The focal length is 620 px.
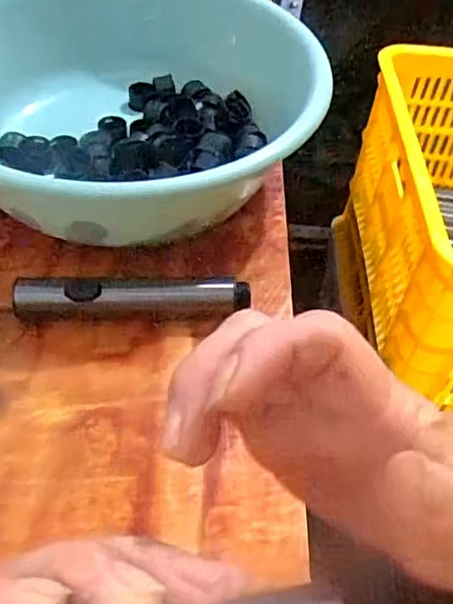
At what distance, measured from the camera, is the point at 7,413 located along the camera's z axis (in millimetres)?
360

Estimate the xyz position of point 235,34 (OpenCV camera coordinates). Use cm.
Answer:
(0.8, -23.5, 52.9)

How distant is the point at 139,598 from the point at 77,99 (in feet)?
1.569

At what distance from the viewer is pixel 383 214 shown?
2.483 feet

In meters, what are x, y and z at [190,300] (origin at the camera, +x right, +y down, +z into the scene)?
(-0.023, -0.002, 0.402)

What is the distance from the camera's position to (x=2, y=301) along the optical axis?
404 millimetres

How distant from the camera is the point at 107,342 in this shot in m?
0.394

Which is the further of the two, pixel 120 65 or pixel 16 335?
pixel 120 65

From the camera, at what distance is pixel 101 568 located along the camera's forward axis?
0.545 ft

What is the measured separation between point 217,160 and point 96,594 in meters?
0.360

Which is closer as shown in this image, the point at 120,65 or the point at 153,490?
the point at 153,490

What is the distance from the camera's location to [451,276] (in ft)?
1.851

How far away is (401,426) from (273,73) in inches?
16.59

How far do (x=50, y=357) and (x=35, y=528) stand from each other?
0.106 m

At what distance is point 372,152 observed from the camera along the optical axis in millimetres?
833

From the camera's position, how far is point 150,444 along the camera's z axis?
1.157 feet

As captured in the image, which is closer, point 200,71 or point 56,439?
point 56,439

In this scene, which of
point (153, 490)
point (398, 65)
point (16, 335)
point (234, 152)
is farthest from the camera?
point (398, 65)

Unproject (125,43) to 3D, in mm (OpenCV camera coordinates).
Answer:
(-92, -235, 545)

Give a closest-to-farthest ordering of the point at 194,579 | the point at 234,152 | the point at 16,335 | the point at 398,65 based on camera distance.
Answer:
the point at 194,579 → the point at 16,335 → the point at 234,152 → the point at 398,65

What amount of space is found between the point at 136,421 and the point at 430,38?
2.830ft

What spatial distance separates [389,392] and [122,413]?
0.211 metres

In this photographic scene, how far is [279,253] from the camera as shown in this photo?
45.8cm
